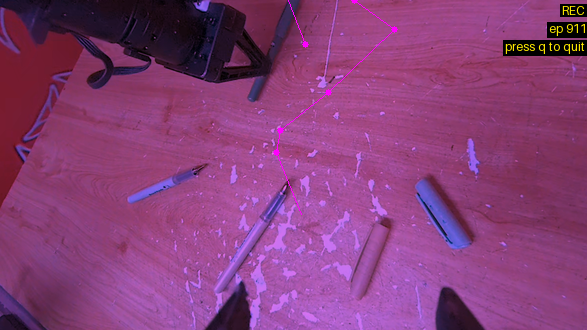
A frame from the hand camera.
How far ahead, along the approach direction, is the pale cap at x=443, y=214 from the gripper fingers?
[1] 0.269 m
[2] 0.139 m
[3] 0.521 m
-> 2
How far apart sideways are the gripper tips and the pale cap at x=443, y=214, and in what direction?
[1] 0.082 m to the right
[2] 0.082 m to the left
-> 1
